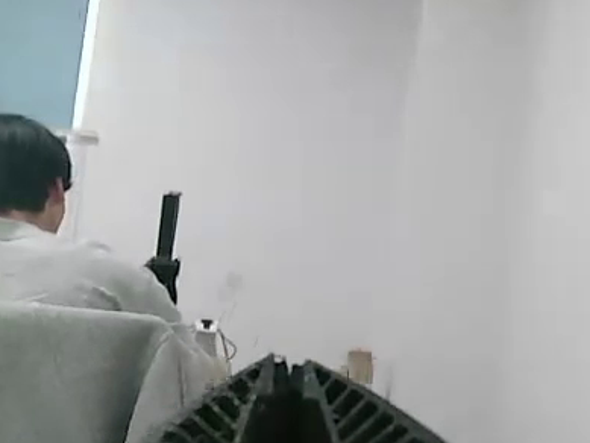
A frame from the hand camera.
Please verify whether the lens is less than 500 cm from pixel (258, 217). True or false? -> true
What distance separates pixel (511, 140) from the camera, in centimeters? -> 166.5
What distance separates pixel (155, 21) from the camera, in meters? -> 2.478
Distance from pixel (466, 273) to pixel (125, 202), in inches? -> 47.3
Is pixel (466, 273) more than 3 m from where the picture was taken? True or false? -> false
